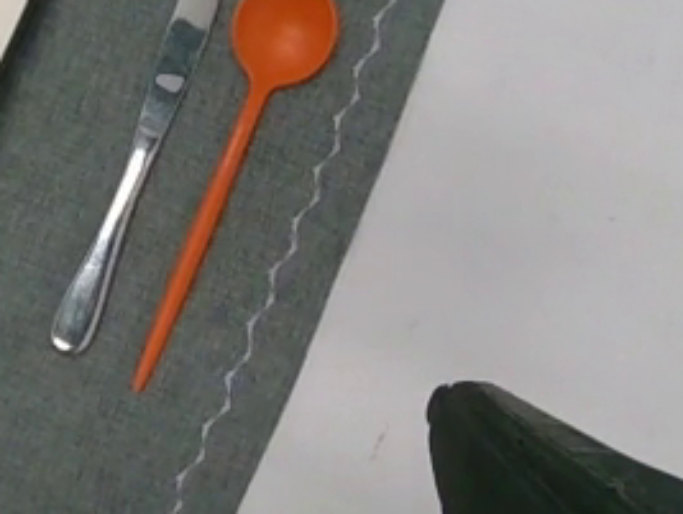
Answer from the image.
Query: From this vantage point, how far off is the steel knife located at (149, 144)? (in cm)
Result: 39.5 centimetres.
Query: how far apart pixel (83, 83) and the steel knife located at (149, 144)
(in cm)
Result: 3.7 centimetres.
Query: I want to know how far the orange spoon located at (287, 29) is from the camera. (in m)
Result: 0.398 metres.
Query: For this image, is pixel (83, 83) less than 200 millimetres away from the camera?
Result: No.
